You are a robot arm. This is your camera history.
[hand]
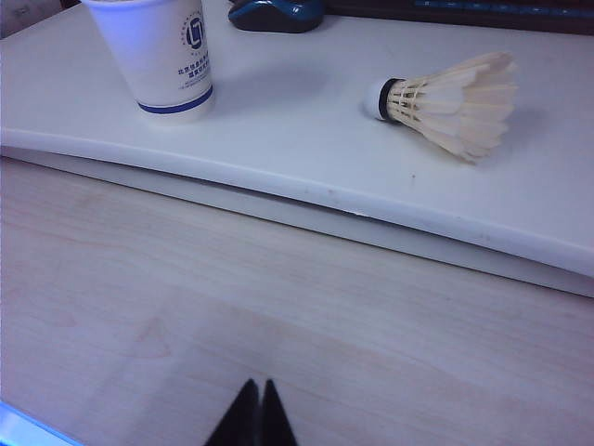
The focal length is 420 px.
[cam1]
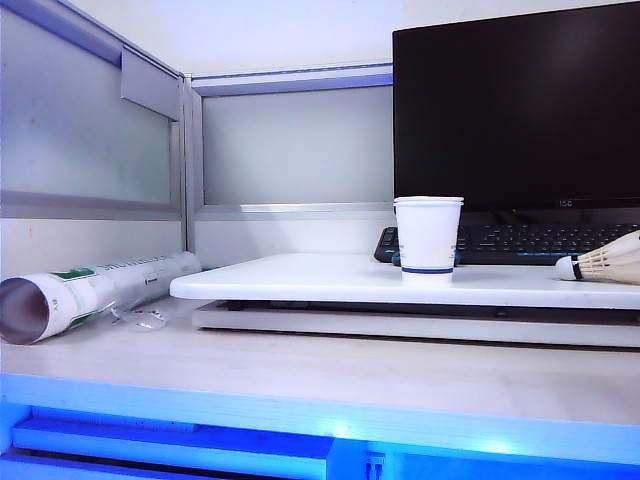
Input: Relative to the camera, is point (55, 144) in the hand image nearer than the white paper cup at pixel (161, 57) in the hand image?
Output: no
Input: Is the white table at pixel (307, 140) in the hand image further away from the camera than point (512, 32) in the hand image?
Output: no
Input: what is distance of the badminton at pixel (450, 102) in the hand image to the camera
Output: 0.231 m
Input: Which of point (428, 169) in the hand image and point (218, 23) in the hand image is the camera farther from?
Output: point (218, 23) in the hand image
